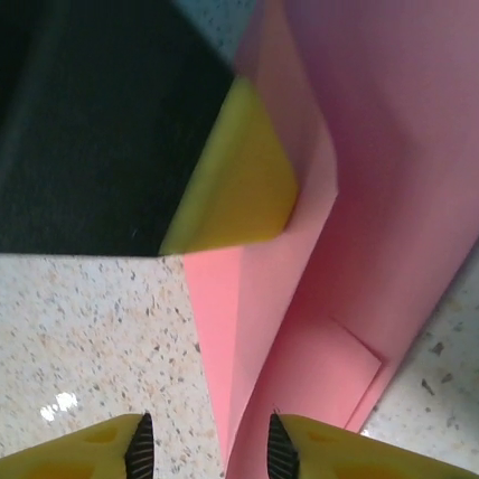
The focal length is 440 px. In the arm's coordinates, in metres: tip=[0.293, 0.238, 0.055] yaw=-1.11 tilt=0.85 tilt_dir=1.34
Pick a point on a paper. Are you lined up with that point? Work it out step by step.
Paper: at (438, 94)
Spot straight below the gripper: (317, 394)
Error right in the picture ≈ 0.036 m
Error up in the picture ≈ 0.078 m
Picture right, in the arm's axes = (cos(yaw), sin(yaw)) = (cos(-1.11), sin(-1.11)) = (0.445, -0.896)
Picture up, in the arm's axes = (-sin(yaw), cos(yaw)) = (0.896, 0.445)
Move = error right × picture right + error up × picture up = 0.036 × (0.445, -0.896) + 0.078 × (0.896, 0.445) = (0.086, 0.002) m
New position = tip + move = (0.293, 0.238) + (0.086, 0.002) = (0.379, 0.240) m
Length of the move = √(0.086² + 0.002²) = 0.086 m
Lined up (within 0.02 m)? 0.086 ≥ 0.02, so no
